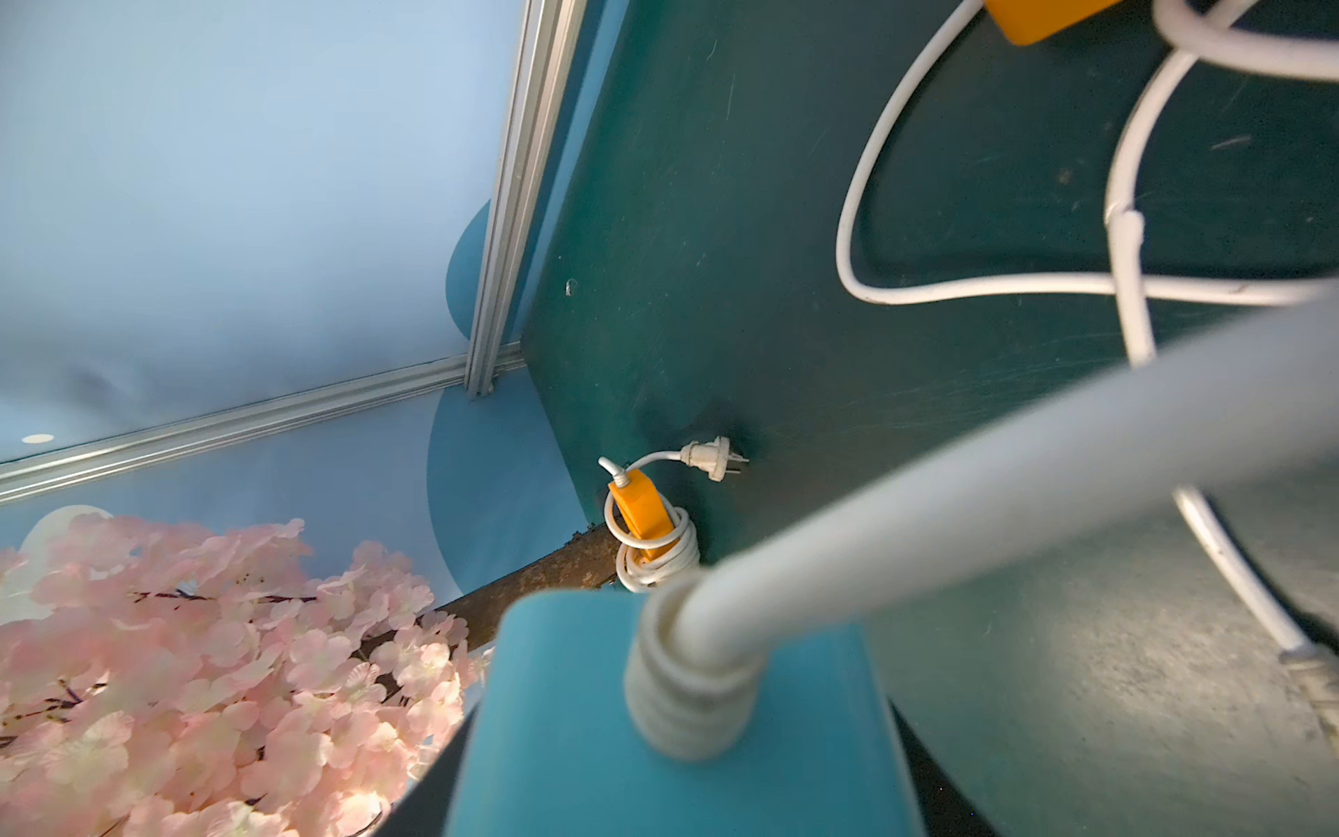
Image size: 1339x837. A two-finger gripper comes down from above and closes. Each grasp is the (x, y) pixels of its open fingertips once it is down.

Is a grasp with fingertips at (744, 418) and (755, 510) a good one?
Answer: No

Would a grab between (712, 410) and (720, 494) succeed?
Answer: Yes

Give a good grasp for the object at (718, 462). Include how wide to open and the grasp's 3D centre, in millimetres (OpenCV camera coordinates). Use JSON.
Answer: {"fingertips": [[710, 423], [721, 483]], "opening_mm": 49, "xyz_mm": [38, 46, 390]}

